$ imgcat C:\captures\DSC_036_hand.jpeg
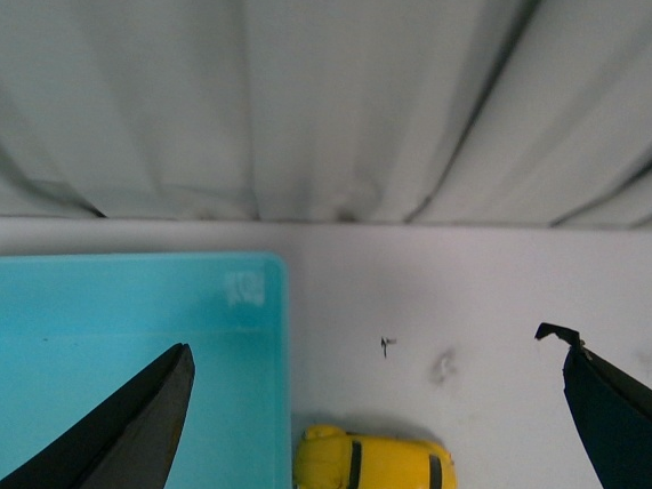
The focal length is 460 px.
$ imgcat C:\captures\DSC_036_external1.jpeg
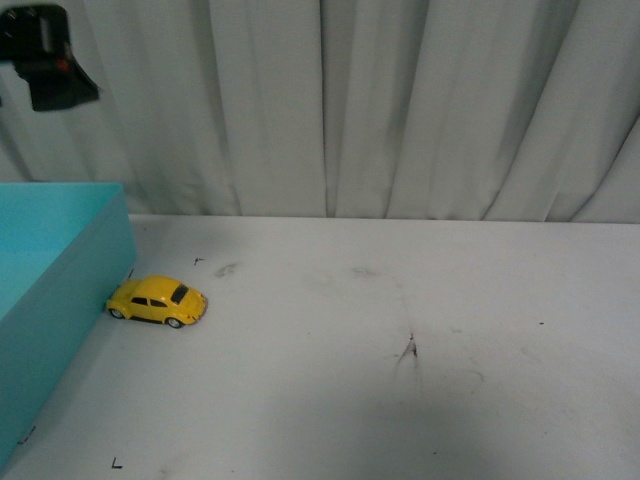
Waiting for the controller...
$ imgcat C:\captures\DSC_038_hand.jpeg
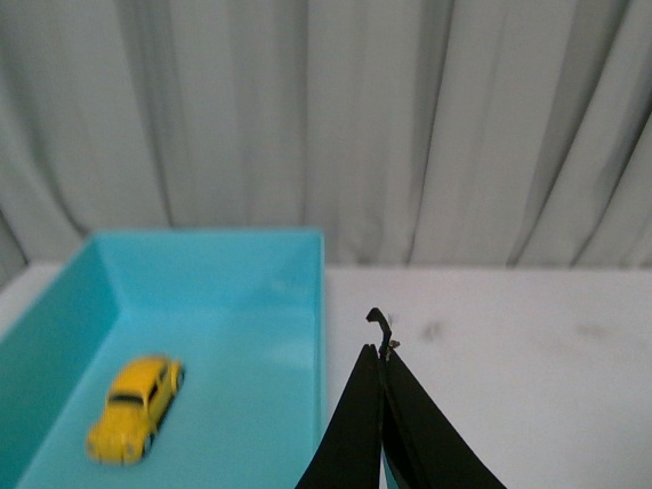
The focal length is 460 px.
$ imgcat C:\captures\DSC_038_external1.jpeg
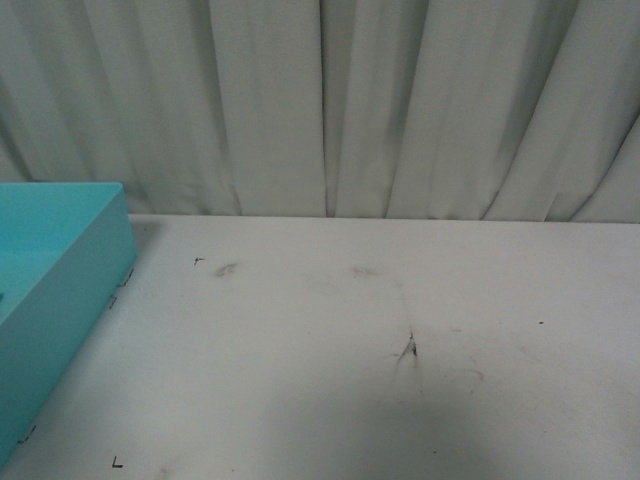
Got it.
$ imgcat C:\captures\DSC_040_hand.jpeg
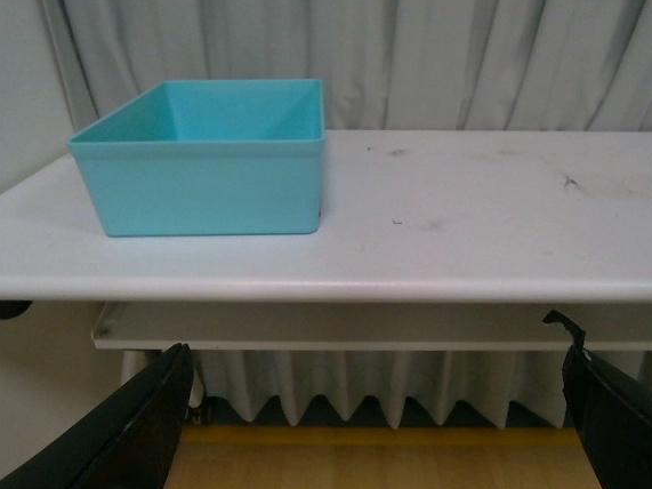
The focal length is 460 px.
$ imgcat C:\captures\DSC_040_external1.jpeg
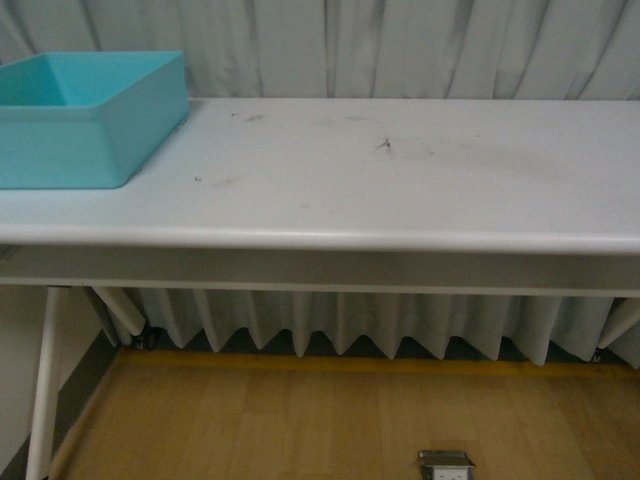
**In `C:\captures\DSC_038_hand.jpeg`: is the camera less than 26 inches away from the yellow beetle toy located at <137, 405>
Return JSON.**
{"result": true}

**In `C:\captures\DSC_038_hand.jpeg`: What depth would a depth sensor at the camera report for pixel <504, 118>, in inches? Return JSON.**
{"result_in": 18.7}

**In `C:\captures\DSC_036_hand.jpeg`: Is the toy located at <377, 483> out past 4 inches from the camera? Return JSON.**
{"result": true}

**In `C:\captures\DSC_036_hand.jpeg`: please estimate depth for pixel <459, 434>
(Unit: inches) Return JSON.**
{"result_in": 12.4}

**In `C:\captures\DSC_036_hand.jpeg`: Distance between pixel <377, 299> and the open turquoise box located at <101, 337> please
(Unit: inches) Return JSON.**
{"result_in": 8.3}

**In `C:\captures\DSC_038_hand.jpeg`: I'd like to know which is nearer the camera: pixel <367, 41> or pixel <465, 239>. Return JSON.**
{"result": "pixel <367, 41>"}

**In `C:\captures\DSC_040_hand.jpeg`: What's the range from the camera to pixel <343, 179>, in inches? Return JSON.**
{"result_in": 23.9}

